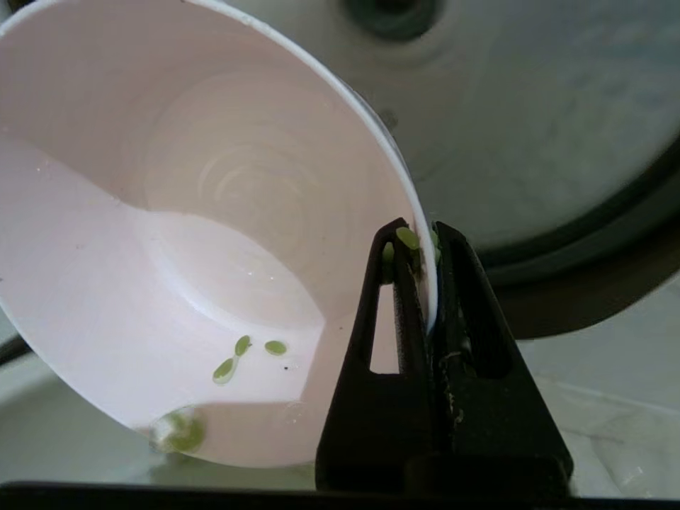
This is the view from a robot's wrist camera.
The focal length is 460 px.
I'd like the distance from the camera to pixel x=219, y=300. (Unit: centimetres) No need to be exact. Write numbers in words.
twenty-one centimetres

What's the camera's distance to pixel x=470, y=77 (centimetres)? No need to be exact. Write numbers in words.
seventeen centimetres

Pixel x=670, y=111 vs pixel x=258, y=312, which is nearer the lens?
pixel x=670, y=111

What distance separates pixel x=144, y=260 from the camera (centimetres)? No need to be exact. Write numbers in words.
twenty centimetres

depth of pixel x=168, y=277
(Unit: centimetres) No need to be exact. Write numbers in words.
twenty-one centimetres

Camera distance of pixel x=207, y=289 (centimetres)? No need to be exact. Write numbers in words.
twenty-one centimetres

